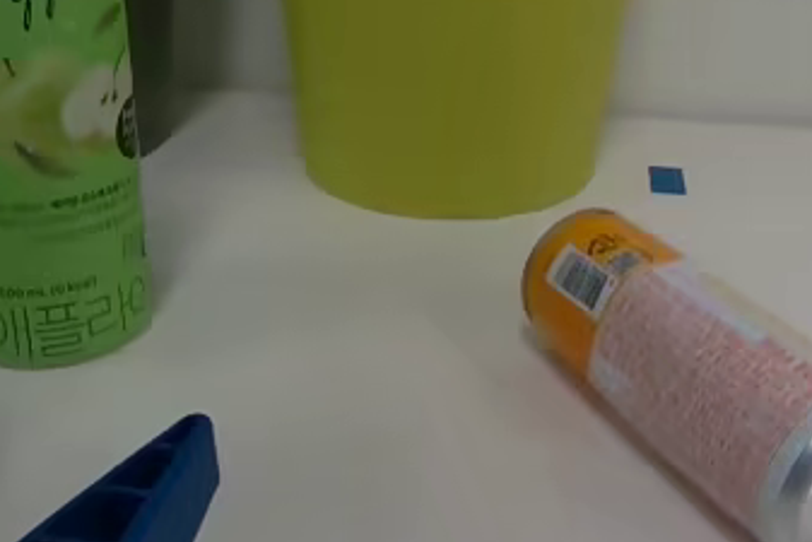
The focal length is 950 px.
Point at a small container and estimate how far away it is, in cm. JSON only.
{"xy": [740, 405], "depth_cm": 25.3}
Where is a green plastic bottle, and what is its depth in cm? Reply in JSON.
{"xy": [49, 160], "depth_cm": 29.3}
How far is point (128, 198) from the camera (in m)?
0.321
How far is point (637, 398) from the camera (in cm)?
28.6
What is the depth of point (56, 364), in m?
0.319
